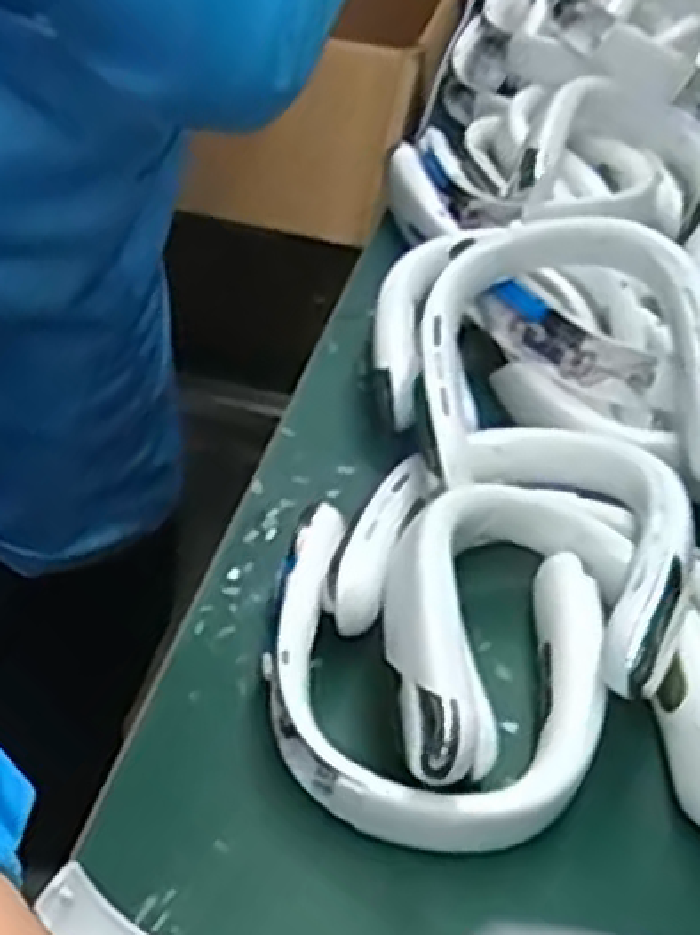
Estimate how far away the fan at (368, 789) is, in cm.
66.5
